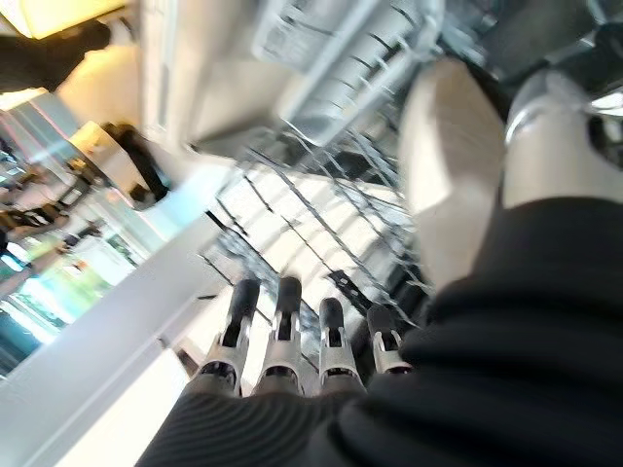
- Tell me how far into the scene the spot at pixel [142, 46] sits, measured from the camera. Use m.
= 0.249
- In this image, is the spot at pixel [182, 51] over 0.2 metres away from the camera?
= Yes.
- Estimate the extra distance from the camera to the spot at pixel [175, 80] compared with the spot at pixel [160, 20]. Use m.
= 0.051
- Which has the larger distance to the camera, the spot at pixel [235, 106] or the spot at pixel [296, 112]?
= spot at pixel [235, 106]
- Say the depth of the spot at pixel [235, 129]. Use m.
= 0.377
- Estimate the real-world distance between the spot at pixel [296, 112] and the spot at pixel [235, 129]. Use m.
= 0.154
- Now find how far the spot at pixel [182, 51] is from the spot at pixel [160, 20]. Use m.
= 0.024
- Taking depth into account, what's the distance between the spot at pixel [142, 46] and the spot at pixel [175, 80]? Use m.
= 0.033
